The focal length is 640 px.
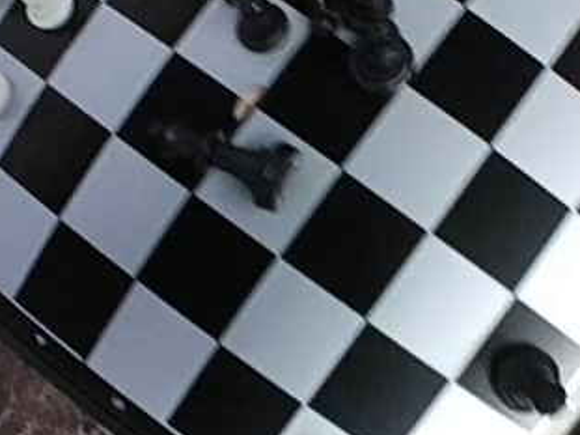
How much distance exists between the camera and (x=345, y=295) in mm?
185

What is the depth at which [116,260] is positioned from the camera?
0.194 metres

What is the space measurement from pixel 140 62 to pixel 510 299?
0.134 meters

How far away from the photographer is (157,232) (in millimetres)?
193

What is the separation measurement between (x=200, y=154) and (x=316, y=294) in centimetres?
5.4

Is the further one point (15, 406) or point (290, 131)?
point (15, 406)

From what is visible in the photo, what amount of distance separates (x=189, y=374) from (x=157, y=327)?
0.017m

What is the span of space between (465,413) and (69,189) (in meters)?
0.141

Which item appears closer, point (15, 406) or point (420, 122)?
point (420, 122)

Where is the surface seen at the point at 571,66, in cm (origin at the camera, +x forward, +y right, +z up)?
(18.0, 8.5, 4.8)

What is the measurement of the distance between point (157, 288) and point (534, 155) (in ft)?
0.394

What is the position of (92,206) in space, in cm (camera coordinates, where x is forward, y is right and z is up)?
(19.5, -6.2, 0.4)

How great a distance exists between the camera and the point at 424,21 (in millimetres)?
186

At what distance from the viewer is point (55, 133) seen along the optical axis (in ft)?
0.649

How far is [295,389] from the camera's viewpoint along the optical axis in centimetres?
18.6

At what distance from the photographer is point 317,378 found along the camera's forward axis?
186mm

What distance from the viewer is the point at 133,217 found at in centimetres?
19.4

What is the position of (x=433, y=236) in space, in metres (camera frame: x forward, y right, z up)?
(0.183, 0.042, -0.005)

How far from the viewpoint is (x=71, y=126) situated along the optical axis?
0.647 feet

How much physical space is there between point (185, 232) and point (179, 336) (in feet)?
0.103
